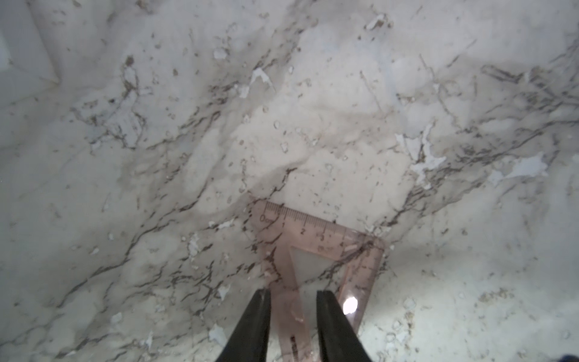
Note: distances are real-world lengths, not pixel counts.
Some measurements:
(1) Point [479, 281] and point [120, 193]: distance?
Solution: 0.176 m
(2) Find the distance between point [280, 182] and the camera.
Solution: 0.093 m
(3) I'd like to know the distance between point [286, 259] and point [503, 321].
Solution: 0.117 m
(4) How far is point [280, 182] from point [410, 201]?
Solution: 0.063 m
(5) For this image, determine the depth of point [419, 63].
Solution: 0.094 m
